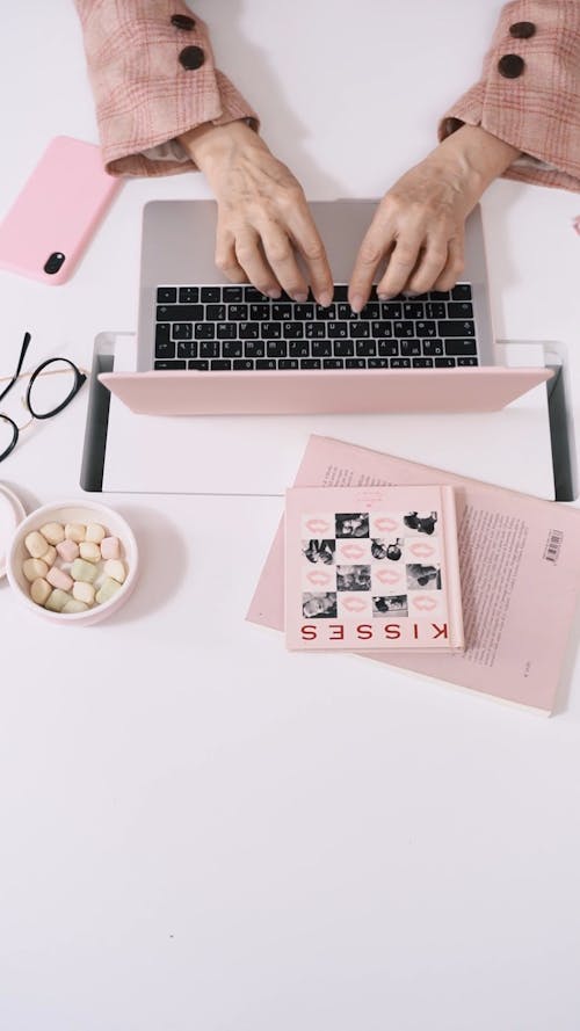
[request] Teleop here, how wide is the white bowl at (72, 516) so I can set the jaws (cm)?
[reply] Approx. 10.5 centimeters.
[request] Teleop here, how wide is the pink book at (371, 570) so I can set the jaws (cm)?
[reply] Approx. 13.9 centimeters.
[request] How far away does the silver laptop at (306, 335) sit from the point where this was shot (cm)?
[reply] Approx. 93.6 centimeters.
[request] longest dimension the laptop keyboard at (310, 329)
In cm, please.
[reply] Approx. 26.5 centimeters.
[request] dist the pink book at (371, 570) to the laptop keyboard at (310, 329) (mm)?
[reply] Approx. 211 millimeters.
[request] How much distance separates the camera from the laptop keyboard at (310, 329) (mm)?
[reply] Approx. 937 millimeters.
